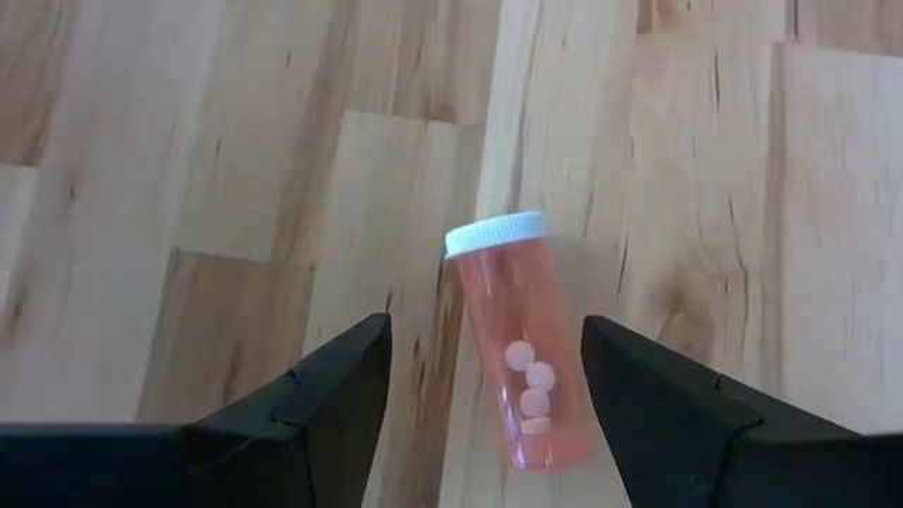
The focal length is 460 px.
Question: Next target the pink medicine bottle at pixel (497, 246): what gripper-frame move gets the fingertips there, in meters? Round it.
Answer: right by 0.00 m / up by 0.02 m / forward by 0.02 m

